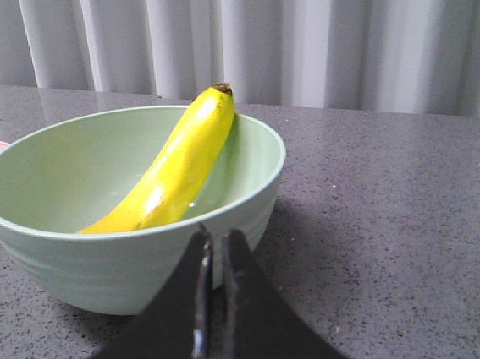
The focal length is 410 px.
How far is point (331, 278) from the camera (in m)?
0.297
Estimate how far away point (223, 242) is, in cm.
10.5
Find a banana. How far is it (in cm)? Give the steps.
Location: (170, 185)
Edge pixels: (154, 160), (196, 196)
Apparent span = √((196 - 154)² + (196 - 160)²) = 55 px
Physical span ≈ 4.3 cm
Depth = focal length × physical span / apparent span = 410 × 4.3 / 55 = 32.1 cm
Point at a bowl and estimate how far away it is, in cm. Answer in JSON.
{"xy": [61, 176], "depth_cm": 33.5}
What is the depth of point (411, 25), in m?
0.584
